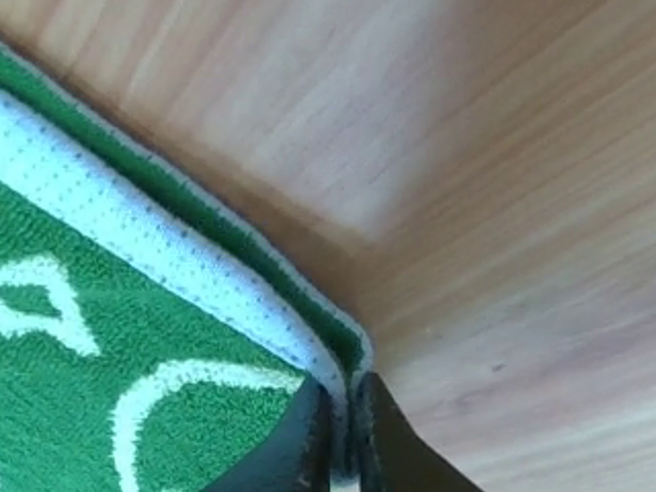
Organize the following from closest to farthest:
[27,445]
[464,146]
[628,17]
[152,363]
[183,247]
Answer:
[628,17], [464,146], [183,247], [152,363], [27,445]

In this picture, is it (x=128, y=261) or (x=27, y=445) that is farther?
(x=27, y=445)

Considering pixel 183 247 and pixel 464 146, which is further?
pixel 183 247

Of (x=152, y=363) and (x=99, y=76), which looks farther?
(x=152, y=363)

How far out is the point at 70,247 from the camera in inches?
5.87

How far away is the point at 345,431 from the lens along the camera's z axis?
0.147 meters

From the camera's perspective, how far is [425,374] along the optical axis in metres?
0.149

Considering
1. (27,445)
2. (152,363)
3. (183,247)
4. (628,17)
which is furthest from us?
(27,445)

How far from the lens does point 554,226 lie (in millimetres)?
116

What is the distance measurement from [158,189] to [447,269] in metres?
0.051

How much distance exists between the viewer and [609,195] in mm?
109

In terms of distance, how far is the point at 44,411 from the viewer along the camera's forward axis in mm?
197

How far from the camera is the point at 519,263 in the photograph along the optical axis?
0.123 m

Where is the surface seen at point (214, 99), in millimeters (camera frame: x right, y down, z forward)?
(-17, -22, 123)

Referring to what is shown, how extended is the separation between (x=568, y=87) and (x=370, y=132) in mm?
29

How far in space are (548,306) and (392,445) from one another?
3.8 centimetres

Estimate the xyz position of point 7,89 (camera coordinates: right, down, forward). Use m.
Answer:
(-0.053, -0.026, 0.134)

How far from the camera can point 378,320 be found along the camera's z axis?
0.473 feet

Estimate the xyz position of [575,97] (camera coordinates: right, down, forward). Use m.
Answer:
(0.032, -0.019, 0.101)

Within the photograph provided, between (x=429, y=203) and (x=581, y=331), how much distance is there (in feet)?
0.109

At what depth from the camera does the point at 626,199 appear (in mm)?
108

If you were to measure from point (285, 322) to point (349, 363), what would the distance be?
1.6 centimetres
